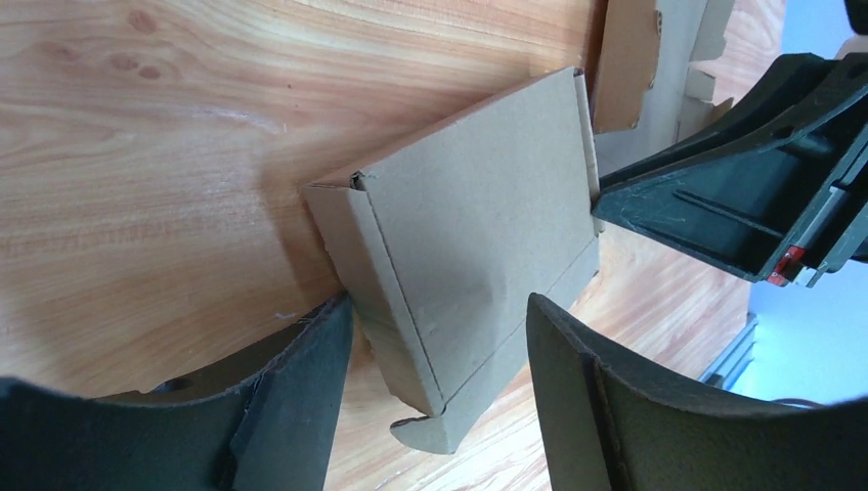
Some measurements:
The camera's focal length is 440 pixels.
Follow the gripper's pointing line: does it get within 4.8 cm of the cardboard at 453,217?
Yes
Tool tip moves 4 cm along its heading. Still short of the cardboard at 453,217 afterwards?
No
